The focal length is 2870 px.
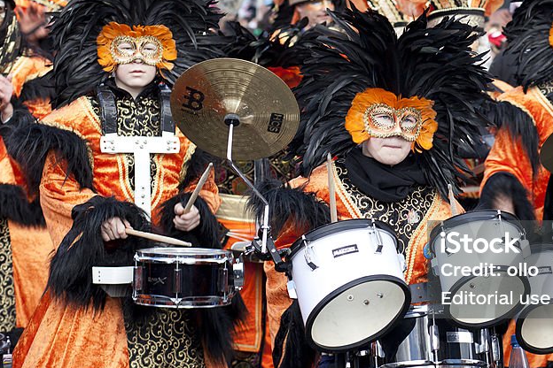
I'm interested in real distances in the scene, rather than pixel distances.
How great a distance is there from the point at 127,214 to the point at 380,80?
106 cm

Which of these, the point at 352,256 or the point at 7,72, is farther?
the point at 7,72

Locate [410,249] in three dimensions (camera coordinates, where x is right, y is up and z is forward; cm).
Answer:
(47, -23, 998)

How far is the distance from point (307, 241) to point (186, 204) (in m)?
1.97

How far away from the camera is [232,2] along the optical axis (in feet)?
74.0

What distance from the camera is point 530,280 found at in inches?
367

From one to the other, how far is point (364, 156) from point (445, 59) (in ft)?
1.49

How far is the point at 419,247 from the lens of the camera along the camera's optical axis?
998cm

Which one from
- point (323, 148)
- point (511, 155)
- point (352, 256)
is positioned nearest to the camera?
point (352, 256)

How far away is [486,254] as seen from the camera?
910 cm

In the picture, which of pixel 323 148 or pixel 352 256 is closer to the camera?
pixel 352 256

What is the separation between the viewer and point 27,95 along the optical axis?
13.2 meters

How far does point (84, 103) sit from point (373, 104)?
4.85 ft

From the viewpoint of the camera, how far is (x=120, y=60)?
36.6 ft

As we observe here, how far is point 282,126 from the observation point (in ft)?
31.0

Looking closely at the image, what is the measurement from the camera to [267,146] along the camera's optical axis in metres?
9.57

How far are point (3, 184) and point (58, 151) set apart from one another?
6.60ft

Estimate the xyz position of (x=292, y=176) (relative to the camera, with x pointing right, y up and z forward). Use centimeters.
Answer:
(6, 3, 1097)

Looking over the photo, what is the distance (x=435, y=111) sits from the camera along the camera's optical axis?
10376mm

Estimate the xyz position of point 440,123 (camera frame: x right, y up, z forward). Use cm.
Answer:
(60, 22, 1051)

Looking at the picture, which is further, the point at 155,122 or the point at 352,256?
the point at 155,122

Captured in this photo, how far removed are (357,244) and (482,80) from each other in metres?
2.02

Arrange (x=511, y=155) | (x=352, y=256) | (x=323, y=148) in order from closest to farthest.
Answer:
(x=352, y=256), (x=323, y=148), (x=511, y=155)
